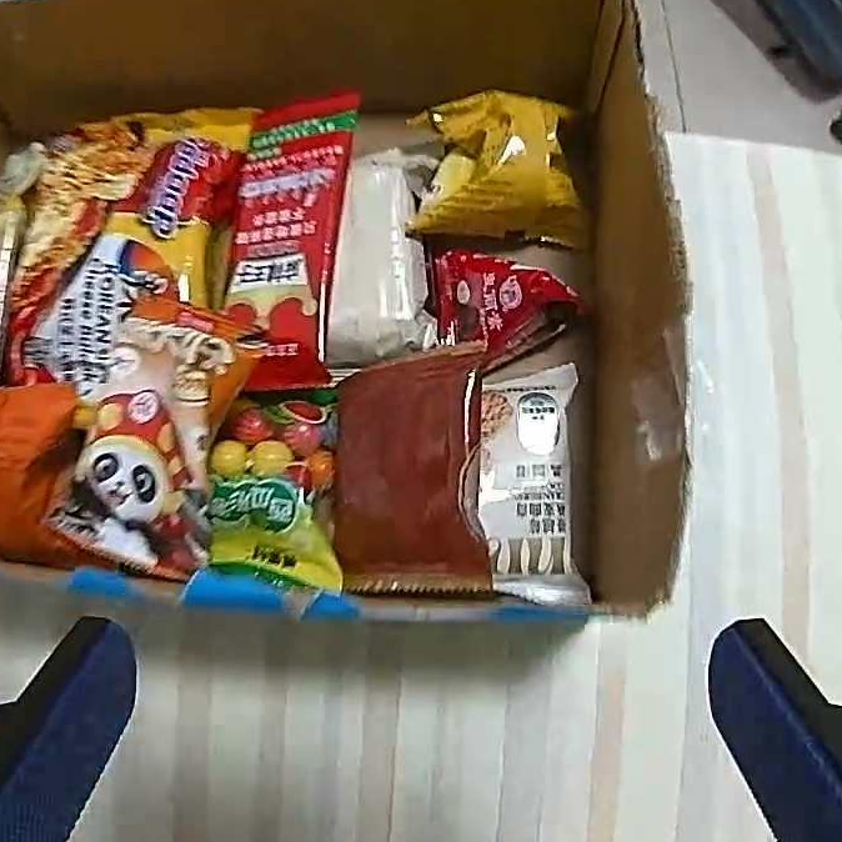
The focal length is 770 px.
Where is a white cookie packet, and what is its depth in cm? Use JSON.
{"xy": [531, 479], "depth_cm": 28.5}
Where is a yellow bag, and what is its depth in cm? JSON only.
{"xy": [500, 171], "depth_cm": 29.6}
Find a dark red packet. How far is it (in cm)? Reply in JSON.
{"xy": [406, 479], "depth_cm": 27.6}
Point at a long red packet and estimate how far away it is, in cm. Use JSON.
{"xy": [289, 239], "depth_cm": 30.8}
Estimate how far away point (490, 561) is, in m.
0.281
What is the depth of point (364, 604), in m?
0.199
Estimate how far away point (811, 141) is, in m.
1.155
